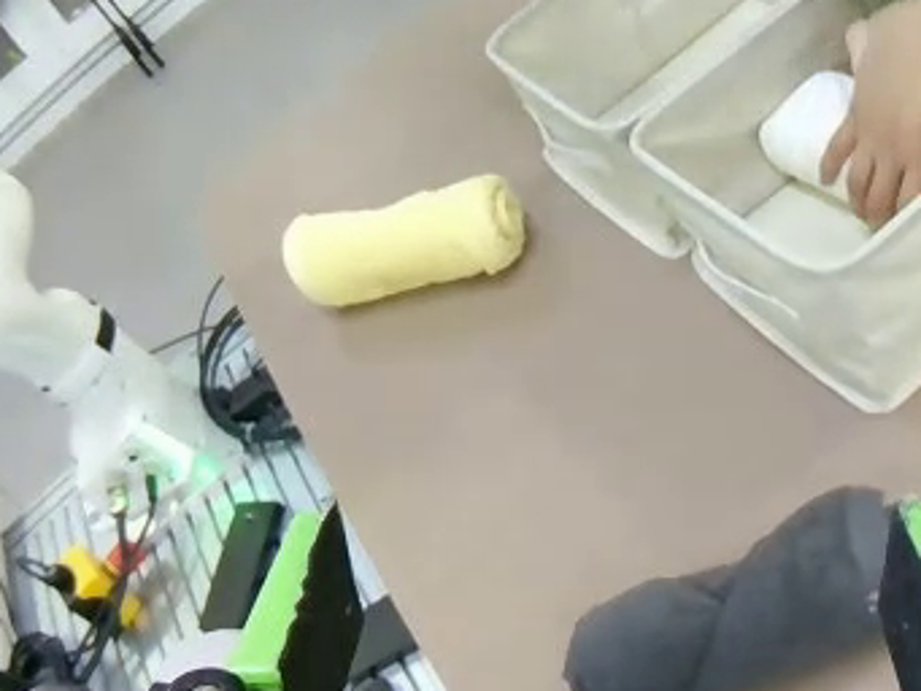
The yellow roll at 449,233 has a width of 75 mm.
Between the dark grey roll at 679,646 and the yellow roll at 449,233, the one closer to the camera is the dark grey roll.
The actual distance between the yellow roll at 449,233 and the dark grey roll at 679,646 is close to 423 mm.
